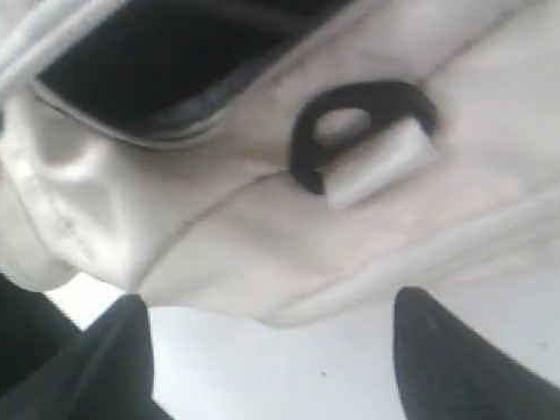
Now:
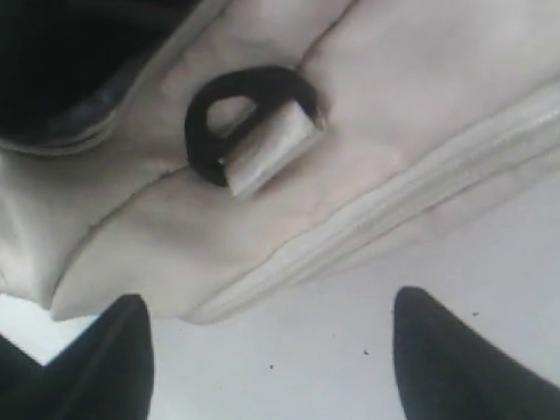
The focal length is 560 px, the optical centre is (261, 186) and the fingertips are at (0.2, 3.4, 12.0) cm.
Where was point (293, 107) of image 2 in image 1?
[410, 124]
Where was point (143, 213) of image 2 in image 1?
[237, 213]
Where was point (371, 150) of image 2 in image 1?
[485, 175]
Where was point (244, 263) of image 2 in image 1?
[332, 272]
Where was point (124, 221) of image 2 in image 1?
[219, 219]
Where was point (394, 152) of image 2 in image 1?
[511, 179]
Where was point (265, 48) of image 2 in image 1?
[392, 62]
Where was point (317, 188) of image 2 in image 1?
[420, 207]
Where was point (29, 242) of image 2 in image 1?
[126, 231]
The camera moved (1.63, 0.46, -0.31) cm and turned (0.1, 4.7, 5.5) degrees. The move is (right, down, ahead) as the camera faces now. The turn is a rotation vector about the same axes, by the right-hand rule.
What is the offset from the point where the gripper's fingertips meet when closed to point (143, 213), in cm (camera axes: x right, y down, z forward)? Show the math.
Same point in image 1: (237, 213)
Lens distortion: small
Without the rotation = (237, 213) rotated by (-0.1, -4.7, -5.5) degrees = (194, 219)
Disparity in x = 194 - 143 = 51 px
Pixels from centre = 194 - 261 = -67 px
Depth = (focal length × move right - pixels from centre × move ahead) / disparity = (560 × 1.63 - (-67) × (-0.31)) / 51 = (912.8 - 20.77) / 51 = 892.03 / 51 = 17.5 cm
Right of the camera = (x - centre x) × depth / focal length = (143 - 261) × 17.5 / 560 = -3.7 cm
Down from the camera = (y - centre y) × depth / focal length = (213 - 186) × 17.5 / 560 = 0.8 cm
From the fingertips = (right, down, depth) - fingertips = (-3.7, 0.8, 17.5) - (0.2, 3.4, 12.0) = (-3.9, -2.6, 5.5) cm
Between the fingers? no
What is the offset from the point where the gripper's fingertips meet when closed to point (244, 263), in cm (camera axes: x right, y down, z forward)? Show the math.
Same point in image 1: (332, 272)
Lens distortion: small
Without the rotation = (332, 272) rotated by (-0.1, -4.7, -5.5) degrees = (294, 267)
Disparity in x = 294 - 244 = 50 px
Pixels from centre = 294 - 261 = 33 px
Depth = (focal length × move right - pixels from centre × move ahead) / disparity = (560 × 1.63 - 33 × (-0.31)) / 50 = (912.8 - (-10.23)) / 50 = 923.03 / 50 = 18.5 cm
Right of the camera = (x - centre x) × depth / focal length = (244 - 261) × 18.5 / 560 = -0.6 cm
Down from the camera = (y - centre y) × depth / focal length = (263 - 186) × 18.5 / 560 = 2.5 cm
From the fingertips = (right, down, depth) - fingertips = (-0.6, 2.5, 18.5) - (0.2, 3.4, 12.0) = (-0.8, -0.9, 6.5) cm
Between the fingers? no
